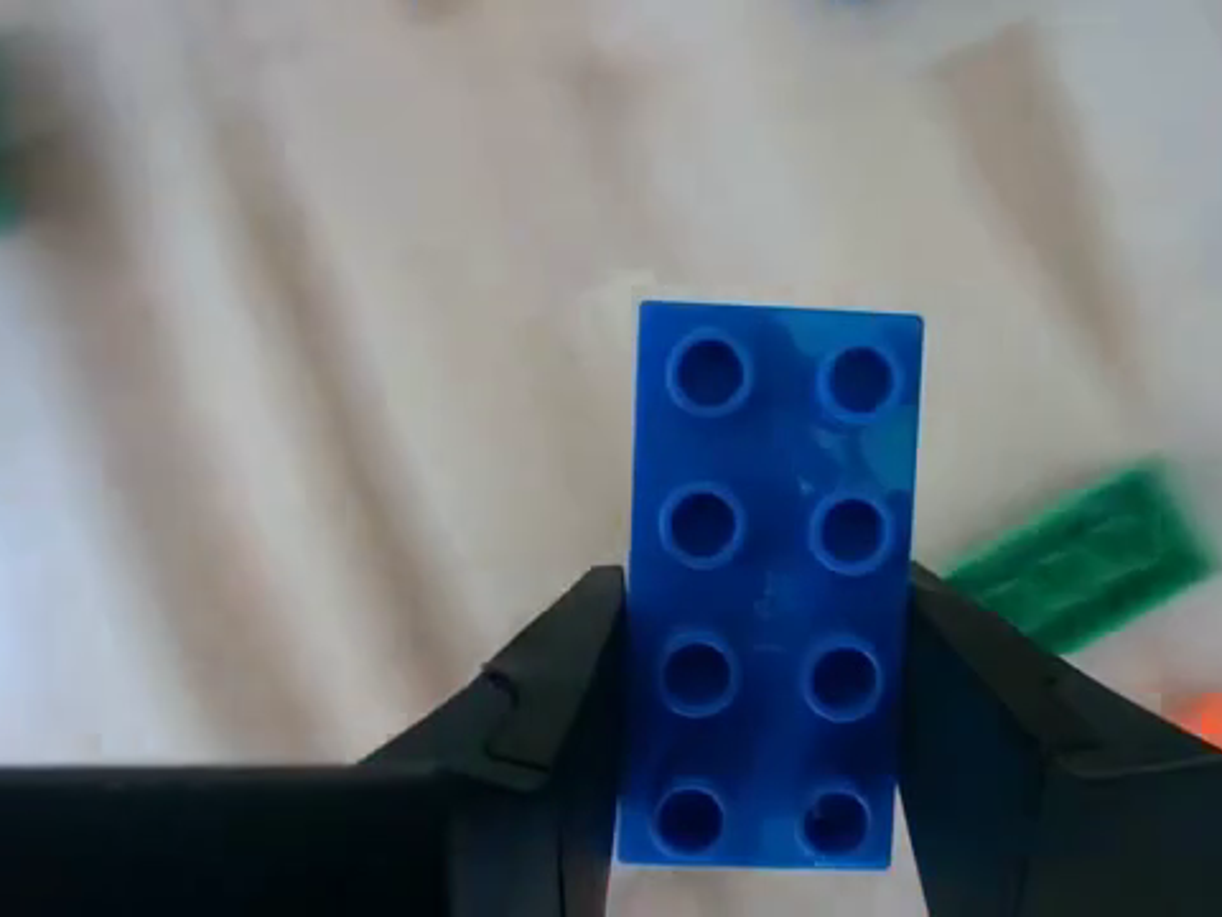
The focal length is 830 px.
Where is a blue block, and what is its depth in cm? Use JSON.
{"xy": [777, 385], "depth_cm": 9.0}
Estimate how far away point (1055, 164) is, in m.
0.233
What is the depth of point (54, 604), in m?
0.250
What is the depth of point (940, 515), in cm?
23.1
